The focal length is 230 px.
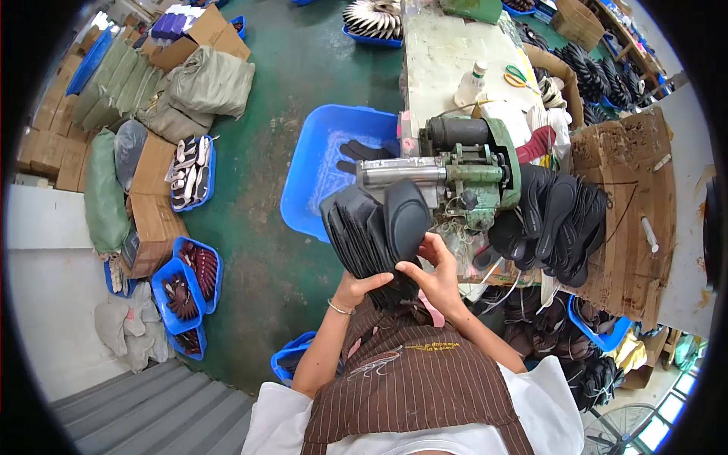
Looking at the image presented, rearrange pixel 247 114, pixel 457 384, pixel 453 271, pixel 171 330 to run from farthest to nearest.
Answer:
pixel 247 114, pixel 171 330, pixel 453 271, pixel 457 384

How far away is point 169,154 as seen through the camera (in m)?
1.305

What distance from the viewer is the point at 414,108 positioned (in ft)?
2.358

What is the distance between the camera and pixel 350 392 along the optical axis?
228 mm

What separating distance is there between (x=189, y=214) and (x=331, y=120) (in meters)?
1.482

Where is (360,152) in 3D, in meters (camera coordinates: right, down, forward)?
(-0.021, -0.387, 1.064)

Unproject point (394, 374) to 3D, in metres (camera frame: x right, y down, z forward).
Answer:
(0.035, 0.164, 0.239)

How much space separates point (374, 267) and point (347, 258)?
0.131 ft

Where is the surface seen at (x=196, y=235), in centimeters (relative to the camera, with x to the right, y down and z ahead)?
(-137.1, 1.1, 154.6)

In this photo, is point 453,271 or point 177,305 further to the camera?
point 177,305

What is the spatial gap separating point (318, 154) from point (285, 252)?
29.41 inches

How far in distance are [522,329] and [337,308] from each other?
1.312 metres

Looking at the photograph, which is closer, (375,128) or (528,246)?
(528,246)

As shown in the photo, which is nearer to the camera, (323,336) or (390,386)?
(390,386)

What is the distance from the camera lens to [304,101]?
4.873 ft

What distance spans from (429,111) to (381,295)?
2.166 feet

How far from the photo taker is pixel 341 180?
1.076 metres

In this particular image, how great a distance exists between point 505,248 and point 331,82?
159.3 cm

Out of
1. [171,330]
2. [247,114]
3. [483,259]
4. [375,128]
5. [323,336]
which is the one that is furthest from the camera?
[247,114]

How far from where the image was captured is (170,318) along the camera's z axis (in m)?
1.269

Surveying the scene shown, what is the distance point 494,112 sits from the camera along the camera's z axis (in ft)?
1.855

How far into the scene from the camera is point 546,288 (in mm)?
626

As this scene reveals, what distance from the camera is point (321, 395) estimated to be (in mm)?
241
